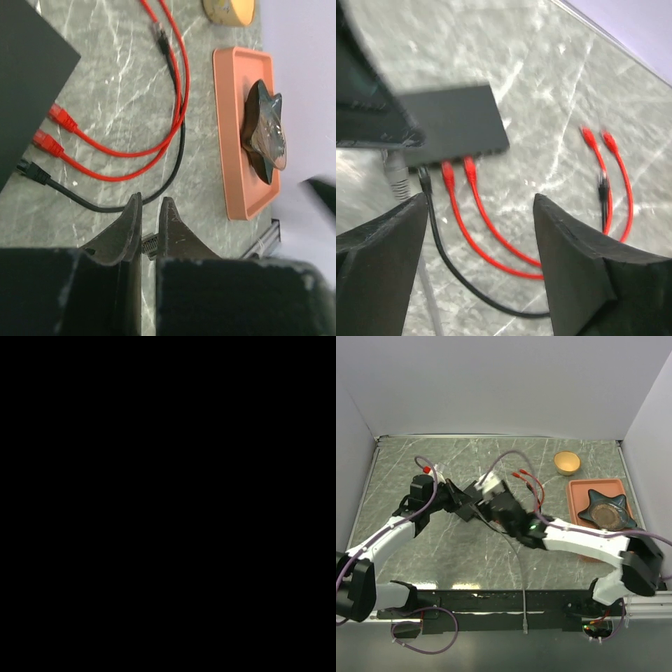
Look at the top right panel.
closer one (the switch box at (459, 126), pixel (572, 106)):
the switch box at (459, 126)
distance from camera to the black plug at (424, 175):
32.6 cm
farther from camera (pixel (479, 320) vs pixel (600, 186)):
pixel (600, 186)
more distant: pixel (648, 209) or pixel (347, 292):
pixel (648, 209)
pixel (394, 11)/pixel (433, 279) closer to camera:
pixel (433, 279)
